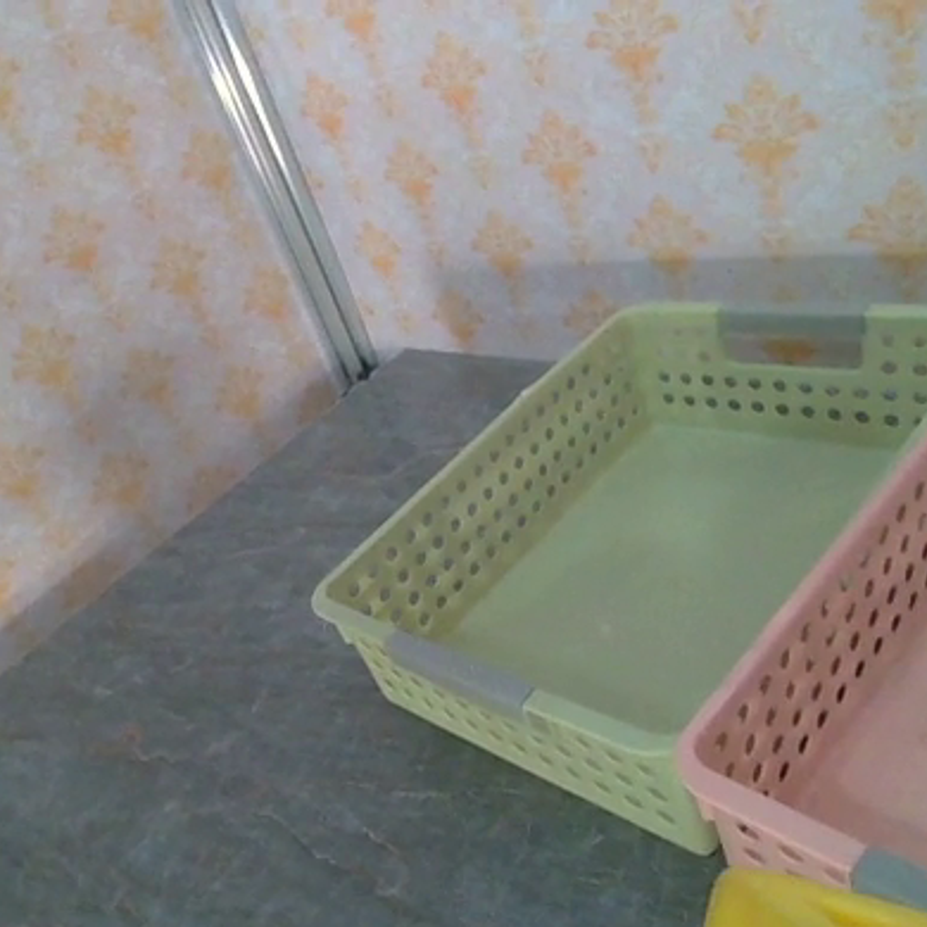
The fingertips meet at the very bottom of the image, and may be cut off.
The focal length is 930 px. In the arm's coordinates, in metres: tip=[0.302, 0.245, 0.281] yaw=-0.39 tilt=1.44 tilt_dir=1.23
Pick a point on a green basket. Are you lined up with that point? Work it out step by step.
Green basket: at (516, 690)
Going straight down, the gripper lands: below the picture
Gap right in the picture ~ 0.005 m
Gap up in the picture ~ 0.214 m
Picture right, in the arm's axes = (cos(yaw), sin(yaw)) = (cos(-0.39), sin(-0.39)) = (0.925, -0.380)
Picture up, in the arm's axes = (-sin(yaw), cos(yaw)) = (0.380, 0.925)
Move = gap right * picture right + gap up * picture up = 0.005 * (0.925, -0.380) + 0.214 * (0.380, 0.925) = (0.086, 0.196) m
Target = tip + move = (0.302, 0.245) + (0.086, 0.196) = (0.388, 0.441) m
Distance to move = sqrt(0.086**2 + 0.196**2) = 0.214 m
Lined up (within 0.02 m)? 0.214 >= 0.02, so no
